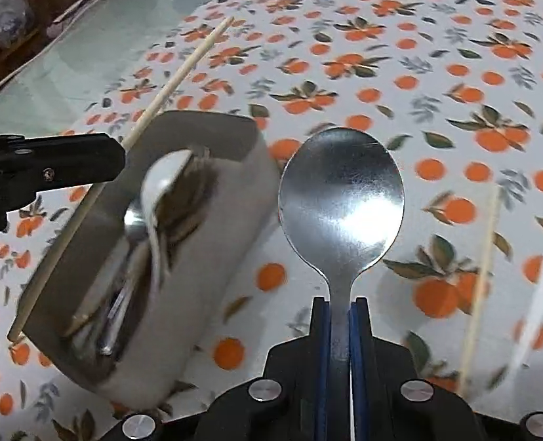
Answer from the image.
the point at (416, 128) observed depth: 30 cm
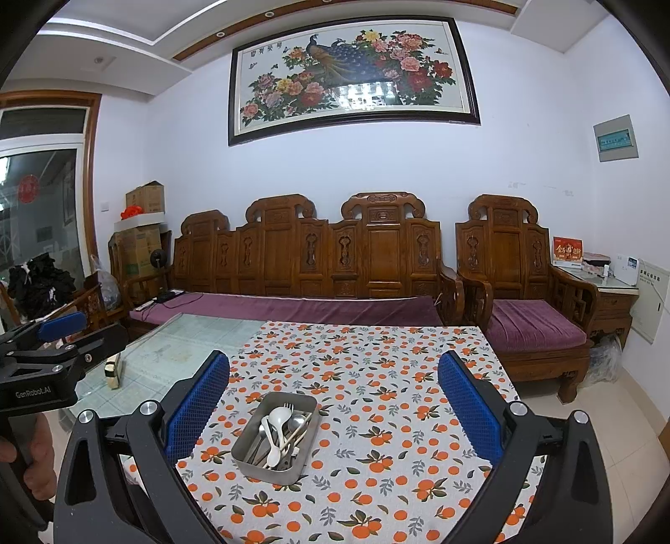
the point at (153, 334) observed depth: 92 cm
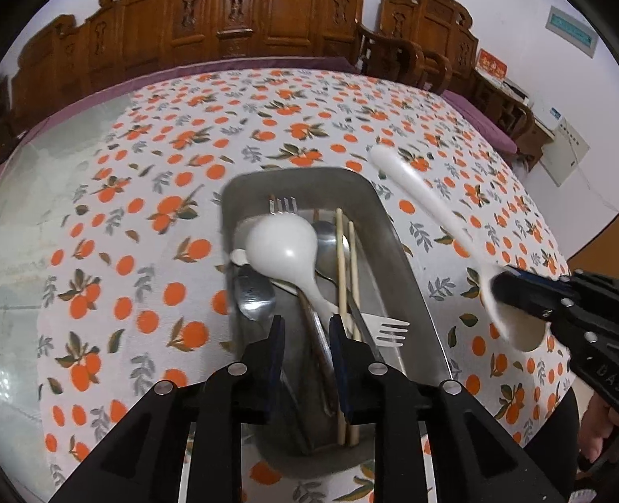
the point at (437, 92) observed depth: 65 cm
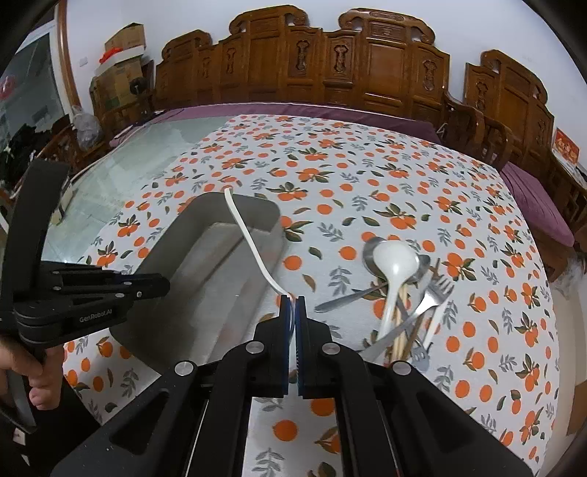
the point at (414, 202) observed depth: 33 cm
